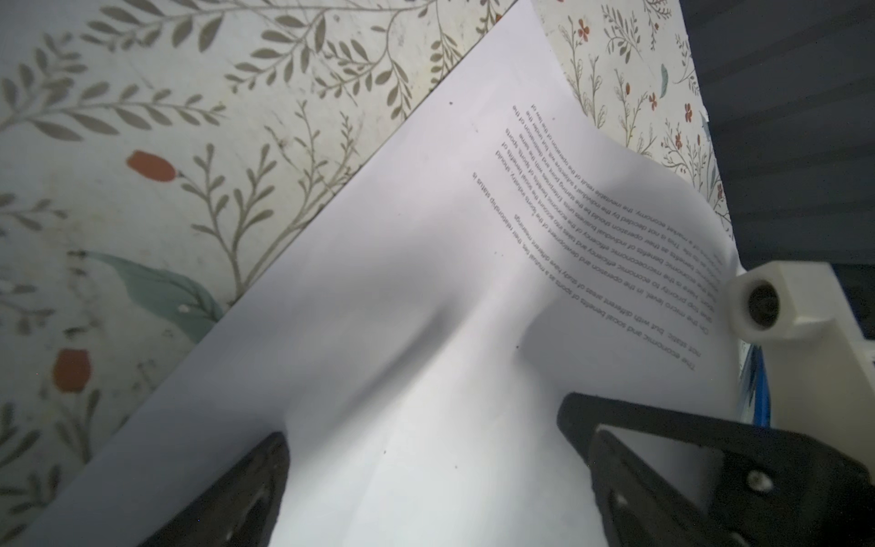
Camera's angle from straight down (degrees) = 32
